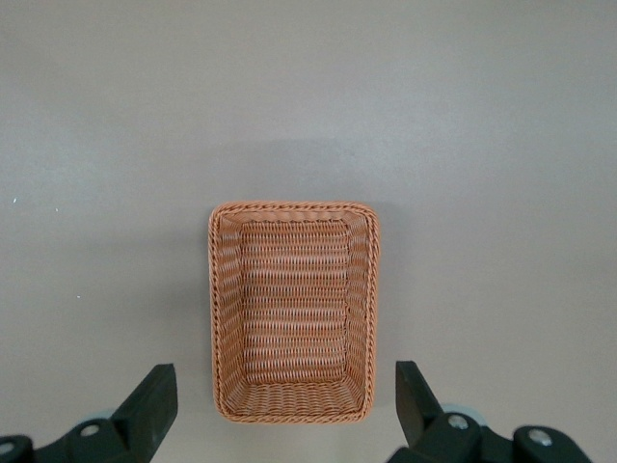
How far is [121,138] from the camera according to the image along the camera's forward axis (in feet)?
1.875

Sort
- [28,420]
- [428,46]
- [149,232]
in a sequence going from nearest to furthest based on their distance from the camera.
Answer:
[428,46] → [149,232] → [28,420]

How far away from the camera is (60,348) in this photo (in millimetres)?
623

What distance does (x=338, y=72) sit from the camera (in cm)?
55.6

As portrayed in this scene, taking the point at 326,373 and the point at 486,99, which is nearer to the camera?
the point at 486,99

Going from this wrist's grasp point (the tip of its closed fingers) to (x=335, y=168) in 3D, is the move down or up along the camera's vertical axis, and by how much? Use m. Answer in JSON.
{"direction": "up", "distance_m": 0.160}

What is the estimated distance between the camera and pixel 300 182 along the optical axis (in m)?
0.581

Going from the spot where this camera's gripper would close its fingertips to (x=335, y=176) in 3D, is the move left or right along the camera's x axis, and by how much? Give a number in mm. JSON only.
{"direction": "right", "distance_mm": 50}

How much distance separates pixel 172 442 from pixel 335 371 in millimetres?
315

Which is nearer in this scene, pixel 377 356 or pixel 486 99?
pixel 486 99

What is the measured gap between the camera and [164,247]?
59.6 centimetres

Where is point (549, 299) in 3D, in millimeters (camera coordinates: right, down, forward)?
(391, 109, 605)

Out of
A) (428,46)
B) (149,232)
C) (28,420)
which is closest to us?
(428,46)

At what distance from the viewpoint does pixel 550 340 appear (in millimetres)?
615

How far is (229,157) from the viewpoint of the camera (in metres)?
0.575

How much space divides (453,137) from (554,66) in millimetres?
180

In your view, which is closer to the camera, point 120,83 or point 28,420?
point 120,83

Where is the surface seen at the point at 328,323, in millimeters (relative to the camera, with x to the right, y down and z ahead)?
(28, 147, 605)

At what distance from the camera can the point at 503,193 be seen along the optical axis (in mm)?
581

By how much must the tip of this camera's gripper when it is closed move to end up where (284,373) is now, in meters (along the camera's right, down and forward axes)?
(-0.032, 0.172, 0.449)

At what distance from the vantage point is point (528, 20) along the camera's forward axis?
0.544 meters

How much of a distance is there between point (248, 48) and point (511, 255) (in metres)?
0.520

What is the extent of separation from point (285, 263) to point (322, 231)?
78 millimetres

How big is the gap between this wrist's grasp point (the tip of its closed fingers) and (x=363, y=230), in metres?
0.400

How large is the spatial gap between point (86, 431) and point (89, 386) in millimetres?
653

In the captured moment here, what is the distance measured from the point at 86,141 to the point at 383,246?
19.33 inches

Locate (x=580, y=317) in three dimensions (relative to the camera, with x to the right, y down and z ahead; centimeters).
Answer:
(44.5, 14.0, 60.9)
